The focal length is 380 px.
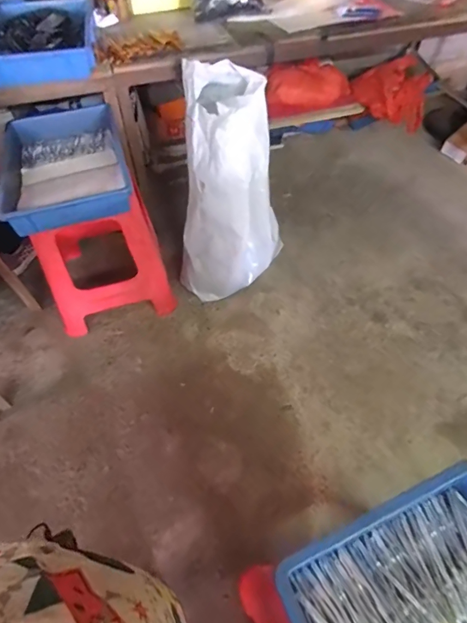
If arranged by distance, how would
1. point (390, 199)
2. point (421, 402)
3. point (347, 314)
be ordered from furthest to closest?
point (390, 199) → point (347, 314) → point (421, 402)

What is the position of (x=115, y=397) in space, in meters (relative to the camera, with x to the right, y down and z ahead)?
(-0.352, 0.249, 1.158)

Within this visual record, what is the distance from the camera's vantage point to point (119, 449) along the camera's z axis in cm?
107.4

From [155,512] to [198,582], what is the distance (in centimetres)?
17.6

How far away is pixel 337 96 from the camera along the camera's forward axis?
171.1 centimetres

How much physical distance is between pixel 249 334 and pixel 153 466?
48.6cm

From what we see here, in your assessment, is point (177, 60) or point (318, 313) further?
point (318, 313)

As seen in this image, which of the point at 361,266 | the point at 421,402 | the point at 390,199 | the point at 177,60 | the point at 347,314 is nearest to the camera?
the point at 177,60

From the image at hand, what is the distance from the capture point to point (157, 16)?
50.76 inches

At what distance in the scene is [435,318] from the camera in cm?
132.3

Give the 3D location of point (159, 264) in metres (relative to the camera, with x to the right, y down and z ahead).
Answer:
(-0.236, -0.152, 1.199)

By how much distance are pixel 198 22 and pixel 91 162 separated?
0.640 m

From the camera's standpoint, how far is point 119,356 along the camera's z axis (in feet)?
4.065

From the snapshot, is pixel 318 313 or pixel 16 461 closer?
pixel 16 461

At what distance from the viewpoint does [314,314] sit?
135.6cm

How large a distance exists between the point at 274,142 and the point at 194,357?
1.238m

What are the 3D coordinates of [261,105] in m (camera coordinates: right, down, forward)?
(0.079, -0.597, 1.063)

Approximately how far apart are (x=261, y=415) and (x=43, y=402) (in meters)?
0.652

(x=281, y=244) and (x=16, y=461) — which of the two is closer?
(x=16, y=461)

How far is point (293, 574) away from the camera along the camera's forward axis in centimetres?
46.6

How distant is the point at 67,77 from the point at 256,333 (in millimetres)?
933

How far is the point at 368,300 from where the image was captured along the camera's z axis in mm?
1353

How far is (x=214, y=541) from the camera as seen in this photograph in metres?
0.956
